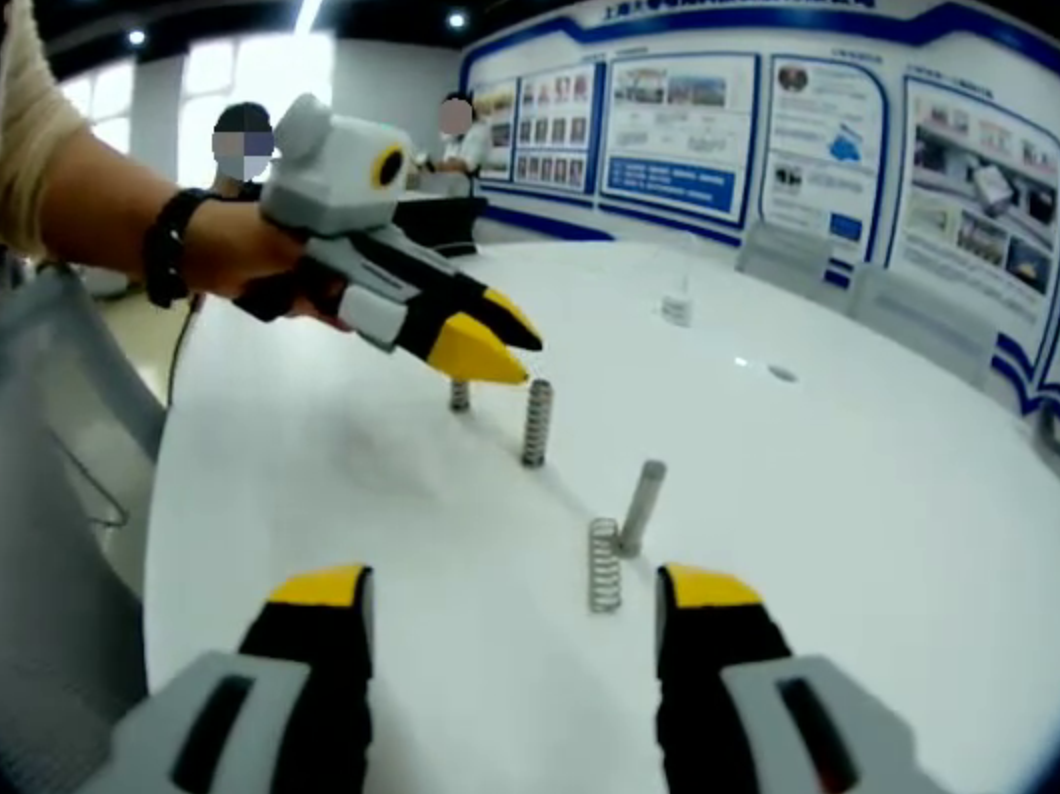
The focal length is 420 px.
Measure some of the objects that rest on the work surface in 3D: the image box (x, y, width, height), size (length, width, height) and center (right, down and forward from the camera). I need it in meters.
grey metal rod: [618, 460, 48, 98], [0.012, 0.008, 0.056], [0.054, 0.057, 0.197] m

